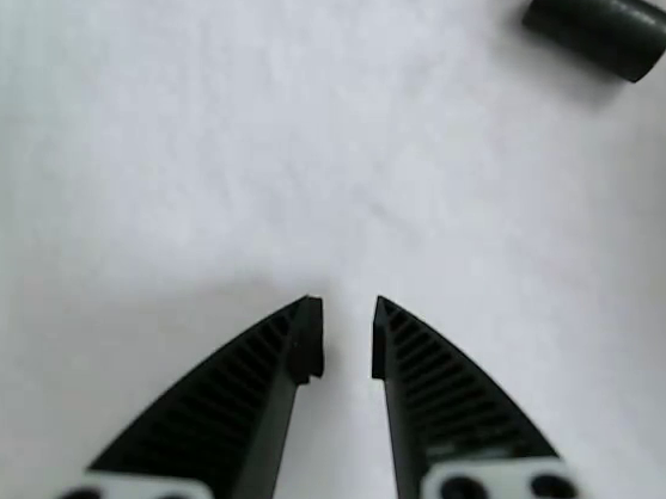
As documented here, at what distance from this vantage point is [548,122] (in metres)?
0.144

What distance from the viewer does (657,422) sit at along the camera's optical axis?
0.442 feet

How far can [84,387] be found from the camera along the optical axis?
0.142m

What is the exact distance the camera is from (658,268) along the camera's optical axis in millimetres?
139

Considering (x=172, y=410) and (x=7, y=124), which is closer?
(x=172, y=410)

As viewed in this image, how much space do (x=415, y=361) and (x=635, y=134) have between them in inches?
3.56

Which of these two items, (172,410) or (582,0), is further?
(582,0)

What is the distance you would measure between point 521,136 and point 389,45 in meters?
0.044

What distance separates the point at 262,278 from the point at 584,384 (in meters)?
0.087

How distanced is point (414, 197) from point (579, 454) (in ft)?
0.251

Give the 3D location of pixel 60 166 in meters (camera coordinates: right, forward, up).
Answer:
(-0.074, 0.150, 0.023)

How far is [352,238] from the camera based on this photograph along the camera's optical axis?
14.3cm

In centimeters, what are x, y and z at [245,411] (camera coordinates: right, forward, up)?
(-1.5, 9.6, -2.8)

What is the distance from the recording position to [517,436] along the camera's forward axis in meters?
0.089

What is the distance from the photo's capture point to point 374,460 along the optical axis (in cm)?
13.4

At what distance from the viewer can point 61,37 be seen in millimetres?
154

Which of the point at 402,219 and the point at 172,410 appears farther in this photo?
the point at 402,219

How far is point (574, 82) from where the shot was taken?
14.4 cm

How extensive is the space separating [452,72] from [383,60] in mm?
19

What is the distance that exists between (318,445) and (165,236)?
6.7cm

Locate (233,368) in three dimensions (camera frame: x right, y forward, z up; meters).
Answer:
(-0.019, 0.108, -0.023)
